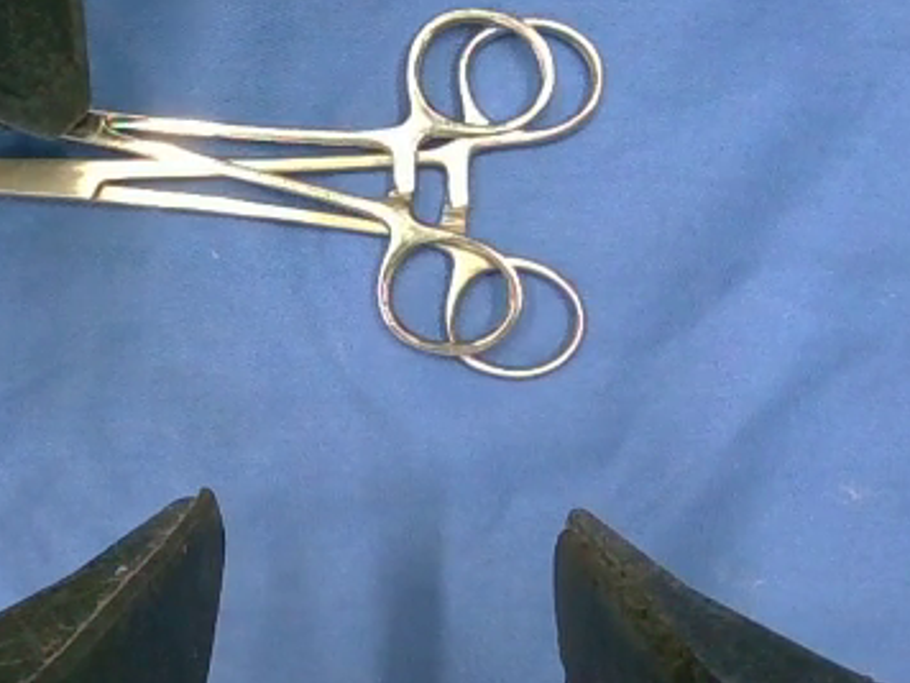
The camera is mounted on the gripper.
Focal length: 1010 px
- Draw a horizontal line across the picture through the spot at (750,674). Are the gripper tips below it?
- Nope
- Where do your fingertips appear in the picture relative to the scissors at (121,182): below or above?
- Below
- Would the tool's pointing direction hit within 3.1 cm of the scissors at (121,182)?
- Nope
